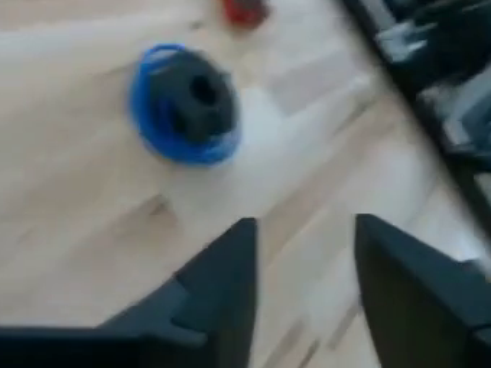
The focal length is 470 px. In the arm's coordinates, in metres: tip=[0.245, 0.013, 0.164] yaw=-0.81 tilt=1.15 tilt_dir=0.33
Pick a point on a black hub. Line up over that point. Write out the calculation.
Black hub: at (189, 93)
Going straight down, the gripper lands at: (20, 363)
Error right in the image ≈ 0.054 m
Error up in the image ≈ 0.185 m
Image right, in the arm's axes = (cos(yaw), sin(yaw)) = (cos(-0.81), sin(-0.81)) = (0.689, -0.724)
Image up, in the arm's axes = (-sin(yaw), cos(yaw)) = (0.724, 0.689)
Move = error right · image right + error up · image up = 0.054 · (0.689, -0.724) + 0.185 · (0.724, 0.689) = (0.171, 0.088) m
Goal = tip + move = (0.245, 0.013) + (0.171, 0.088) = (0.416, 0.101) m
Length of the move = √(0.171² + 0.088²) = 0.192 m
Lined up to begin with (within 0.02 m)? 0.192 ≥ 0.02, so no
